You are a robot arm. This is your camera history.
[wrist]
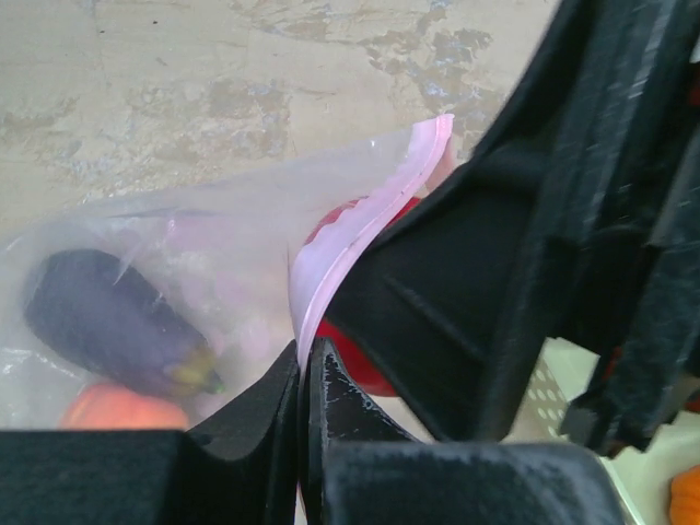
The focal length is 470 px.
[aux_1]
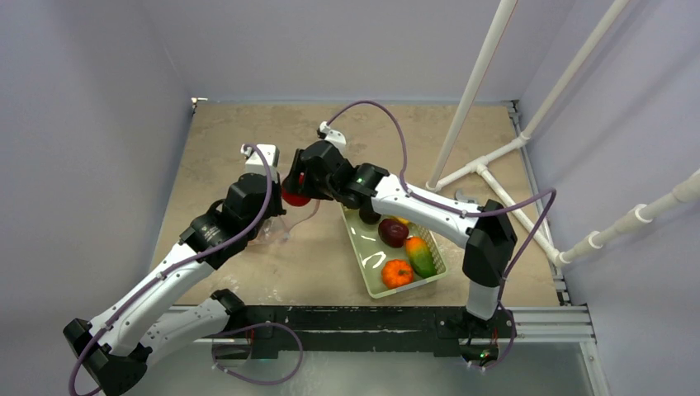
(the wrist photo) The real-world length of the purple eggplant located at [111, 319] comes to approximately 12.6 cm.
